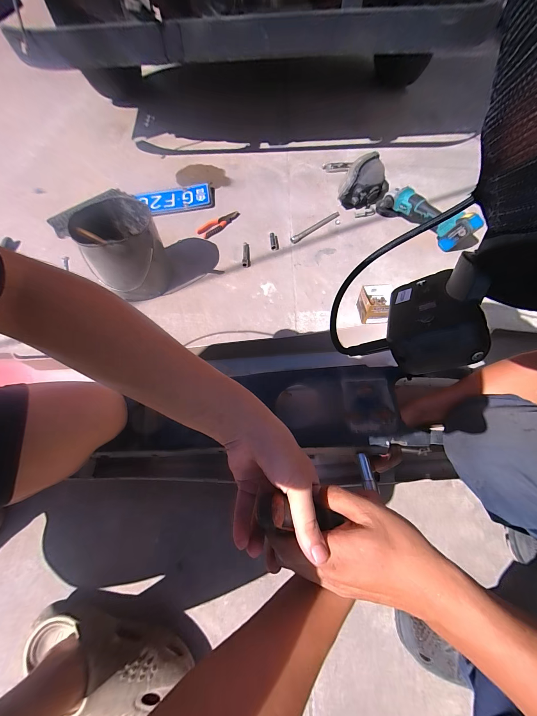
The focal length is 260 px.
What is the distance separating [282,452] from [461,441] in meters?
0.269

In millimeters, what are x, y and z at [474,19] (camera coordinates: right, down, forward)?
(667, -1097, 851)

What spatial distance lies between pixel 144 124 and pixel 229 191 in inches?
41.61

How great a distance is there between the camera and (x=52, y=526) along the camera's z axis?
22.22 inches

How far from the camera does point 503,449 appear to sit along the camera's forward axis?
304 millimetres

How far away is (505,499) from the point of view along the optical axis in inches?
12.46

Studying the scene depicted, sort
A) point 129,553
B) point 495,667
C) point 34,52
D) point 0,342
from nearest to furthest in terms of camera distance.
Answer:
point 495,667, point 129,553, point 0,342, point 34,52

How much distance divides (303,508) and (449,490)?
20.99 inches

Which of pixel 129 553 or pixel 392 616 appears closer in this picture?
pixel 392 616

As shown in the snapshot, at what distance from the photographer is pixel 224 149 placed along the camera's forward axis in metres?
1.341

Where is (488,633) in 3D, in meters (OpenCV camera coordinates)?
(0.151, 0.189, 0.181)

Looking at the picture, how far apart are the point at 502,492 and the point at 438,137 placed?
166.5 cm

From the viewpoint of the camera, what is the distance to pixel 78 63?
100.4cm

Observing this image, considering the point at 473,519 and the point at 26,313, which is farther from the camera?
the point at 473,519

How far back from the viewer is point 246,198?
1176mm

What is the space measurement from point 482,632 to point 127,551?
603mm

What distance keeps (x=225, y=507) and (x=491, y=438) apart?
491 millimetres

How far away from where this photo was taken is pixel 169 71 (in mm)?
1936

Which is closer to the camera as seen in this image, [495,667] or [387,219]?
[495,667]

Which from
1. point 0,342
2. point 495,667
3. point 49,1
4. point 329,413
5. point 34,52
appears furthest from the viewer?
point 49,1

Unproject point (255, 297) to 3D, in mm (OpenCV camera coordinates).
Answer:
(-43, -199, 865)

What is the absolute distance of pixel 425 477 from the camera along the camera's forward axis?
1.709 feet

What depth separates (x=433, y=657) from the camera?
42.7cm
